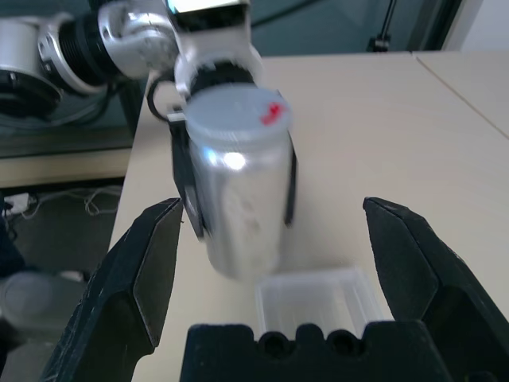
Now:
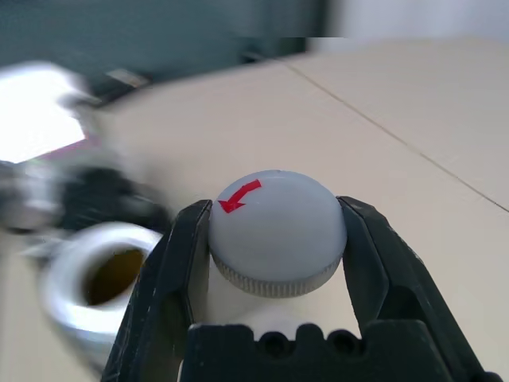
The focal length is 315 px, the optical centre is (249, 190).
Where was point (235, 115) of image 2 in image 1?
[346, 93]
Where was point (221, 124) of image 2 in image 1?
[330, 98]
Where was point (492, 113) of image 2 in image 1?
out of view
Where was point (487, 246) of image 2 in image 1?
out of view
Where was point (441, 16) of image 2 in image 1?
out of view
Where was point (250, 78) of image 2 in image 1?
[371, 62]
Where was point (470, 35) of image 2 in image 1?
out of view
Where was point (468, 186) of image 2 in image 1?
out of view
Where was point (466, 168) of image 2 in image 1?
out of view
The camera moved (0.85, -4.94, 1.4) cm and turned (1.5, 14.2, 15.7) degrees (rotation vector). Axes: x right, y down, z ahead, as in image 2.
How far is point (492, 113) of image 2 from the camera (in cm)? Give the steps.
Match in image 1: out of view, so can't triangulate
Depth by eye ≈ 60.3 cm
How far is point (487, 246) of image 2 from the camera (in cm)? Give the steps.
Match in image 1: out of view, so can't triangulate
Depth by eye ≈ 37.8 cm
